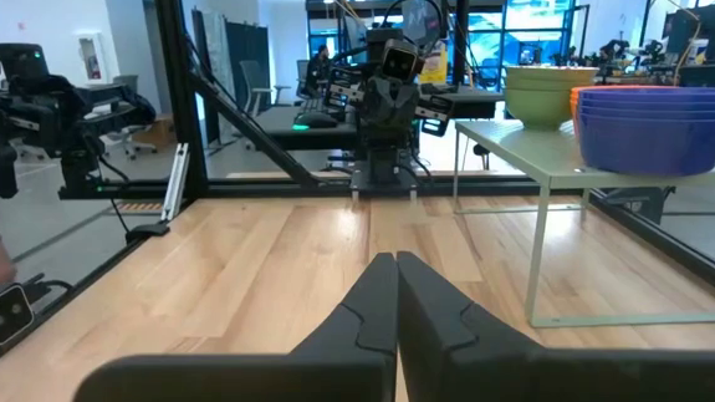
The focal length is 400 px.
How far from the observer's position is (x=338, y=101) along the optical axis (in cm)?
58.7

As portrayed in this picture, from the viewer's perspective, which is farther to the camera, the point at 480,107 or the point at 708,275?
the point at 480,107

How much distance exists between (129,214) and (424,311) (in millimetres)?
815

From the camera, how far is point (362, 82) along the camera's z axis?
589mm

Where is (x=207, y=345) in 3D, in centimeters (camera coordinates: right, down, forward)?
(-14.2, 13.6, 37.9)

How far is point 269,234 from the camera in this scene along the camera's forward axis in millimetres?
616

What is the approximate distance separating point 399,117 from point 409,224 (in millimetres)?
171

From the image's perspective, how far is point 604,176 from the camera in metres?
0.34

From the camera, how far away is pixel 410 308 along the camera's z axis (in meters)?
0.08

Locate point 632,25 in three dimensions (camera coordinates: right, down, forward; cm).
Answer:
(249.4, -159.0, 363.8)

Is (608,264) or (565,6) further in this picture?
(565,6)

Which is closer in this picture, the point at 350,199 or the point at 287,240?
the point at 287,240

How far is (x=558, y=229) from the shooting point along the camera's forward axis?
0.60 meters

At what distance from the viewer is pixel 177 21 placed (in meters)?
0.69

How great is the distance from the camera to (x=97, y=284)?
48.8 cm

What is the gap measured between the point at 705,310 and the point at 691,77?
355.5cm

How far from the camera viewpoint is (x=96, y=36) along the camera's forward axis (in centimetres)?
370.3

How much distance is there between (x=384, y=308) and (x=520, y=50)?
4512 millimetres

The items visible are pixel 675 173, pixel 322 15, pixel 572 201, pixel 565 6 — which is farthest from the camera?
pixel 322 15

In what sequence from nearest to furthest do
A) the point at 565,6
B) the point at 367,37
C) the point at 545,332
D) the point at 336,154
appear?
the point at 545,332 → the point at 367,37 → the point at 336,154 → the point at 565,6

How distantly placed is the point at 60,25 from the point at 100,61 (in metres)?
0.39

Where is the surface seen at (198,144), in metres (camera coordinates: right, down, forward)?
(-0.299, -0.105, 0.758)

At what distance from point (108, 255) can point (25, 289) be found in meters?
0.16
